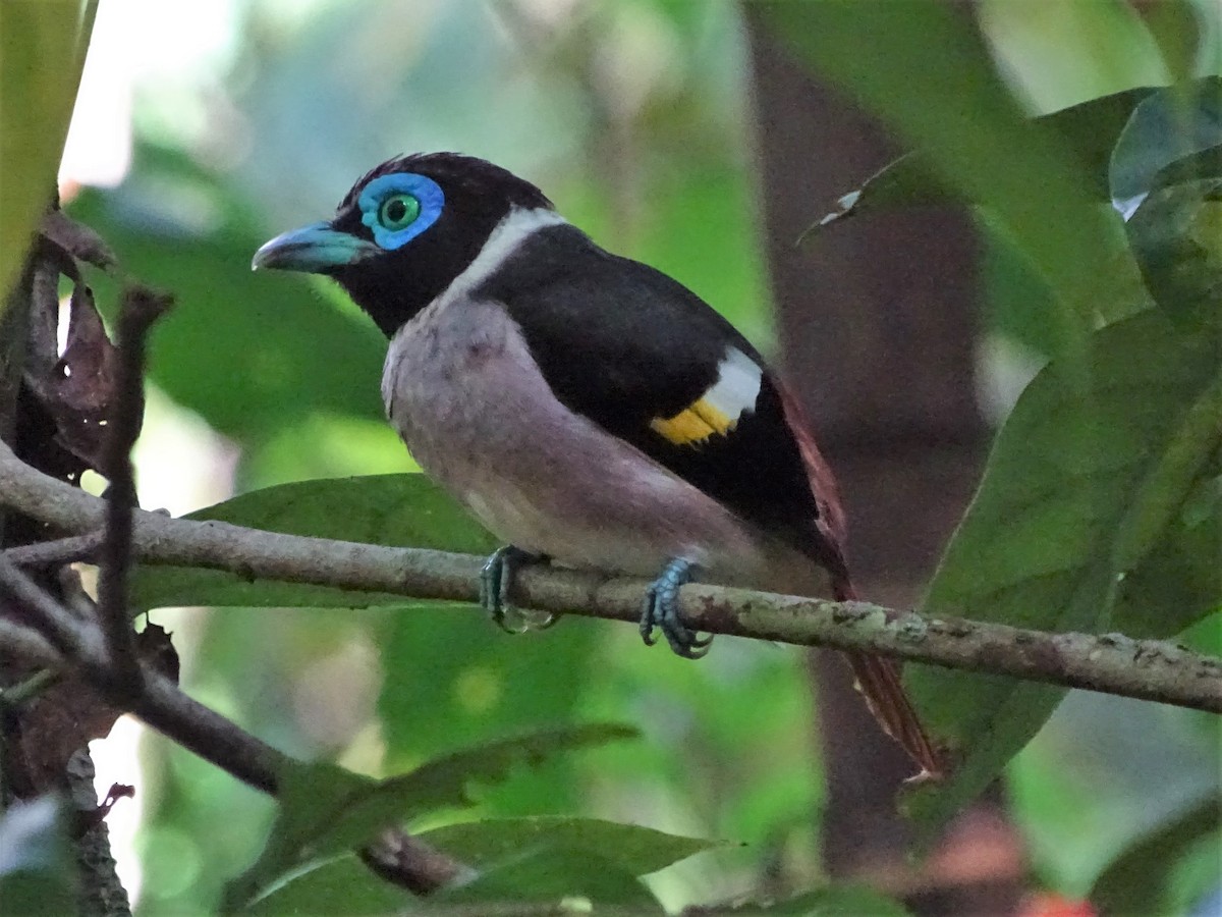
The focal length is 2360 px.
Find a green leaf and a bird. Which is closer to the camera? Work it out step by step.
Green leaf: at (318, 519), depth ≈ 42.2 cm
Bird: at (585, 402), depth ≈ 47.0 cm
Compare the depths: 42.2 < 47.0
Answer: green leaf
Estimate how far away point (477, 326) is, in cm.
48.8
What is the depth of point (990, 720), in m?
0.41
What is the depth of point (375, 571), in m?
0.39
